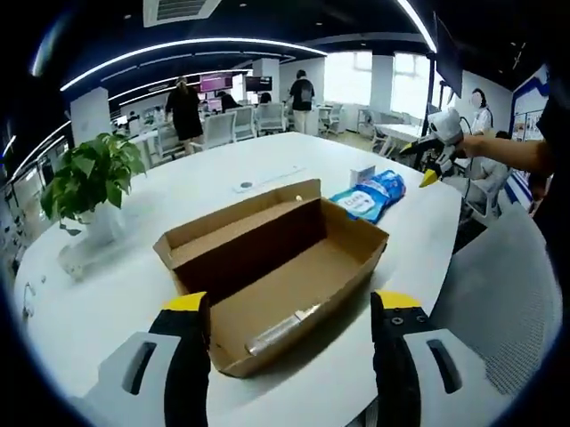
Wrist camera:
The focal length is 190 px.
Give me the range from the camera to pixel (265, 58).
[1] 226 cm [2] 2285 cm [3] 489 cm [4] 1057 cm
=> [3]
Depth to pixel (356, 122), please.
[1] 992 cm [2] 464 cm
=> [2]
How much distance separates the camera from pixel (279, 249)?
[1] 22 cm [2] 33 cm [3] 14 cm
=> [2]
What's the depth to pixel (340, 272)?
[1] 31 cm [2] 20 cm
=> [1]
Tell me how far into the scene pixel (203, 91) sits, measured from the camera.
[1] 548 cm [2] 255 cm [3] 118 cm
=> [2]
